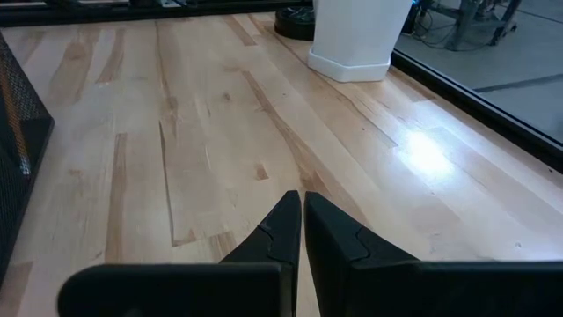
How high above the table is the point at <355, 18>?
8.4 centimetres.

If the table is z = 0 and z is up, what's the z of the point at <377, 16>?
8.8 centimetres.

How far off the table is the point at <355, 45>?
5.1 centimetres.

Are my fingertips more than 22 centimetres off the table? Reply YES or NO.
NO.

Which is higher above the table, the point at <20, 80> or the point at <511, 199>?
The point at <20, 80>.

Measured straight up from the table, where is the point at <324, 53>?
2.9 centimetres.

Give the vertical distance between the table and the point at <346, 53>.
3.8 centimetres.

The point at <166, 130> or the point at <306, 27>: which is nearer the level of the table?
The point at <166, 130>.

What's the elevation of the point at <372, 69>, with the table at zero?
1.7 centimetres.

